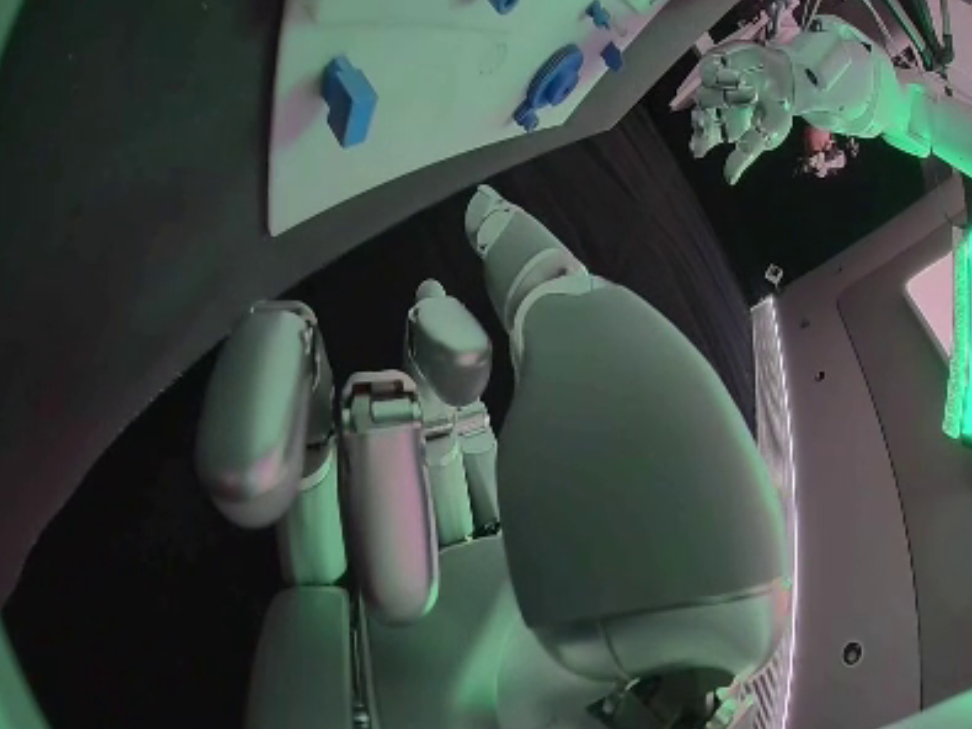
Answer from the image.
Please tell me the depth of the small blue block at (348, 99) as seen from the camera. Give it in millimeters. It's 102mm away.
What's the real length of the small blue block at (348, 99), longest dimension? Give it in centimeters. Maybe 3.1cm.
